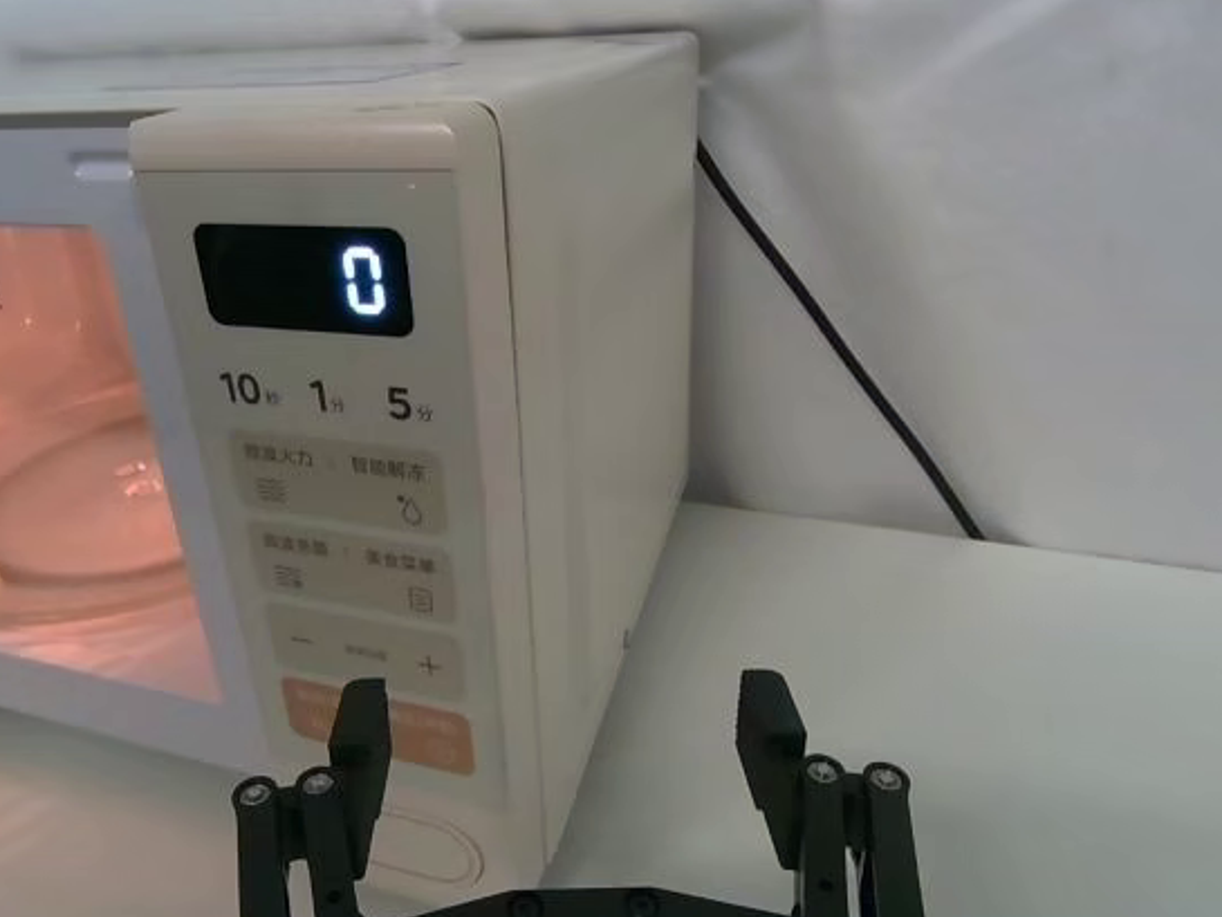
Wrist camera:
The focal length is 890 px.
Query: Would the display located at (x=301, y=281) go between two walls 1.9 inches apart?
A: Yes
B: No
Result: A
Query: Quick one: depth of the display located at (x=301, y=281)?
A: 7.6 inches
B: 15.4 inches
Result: A
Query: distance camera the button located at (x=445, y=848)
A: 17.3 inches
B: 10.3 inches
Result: B
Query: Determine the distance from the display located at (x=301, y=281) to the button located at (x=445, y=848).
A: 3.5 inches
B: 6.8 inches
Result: B
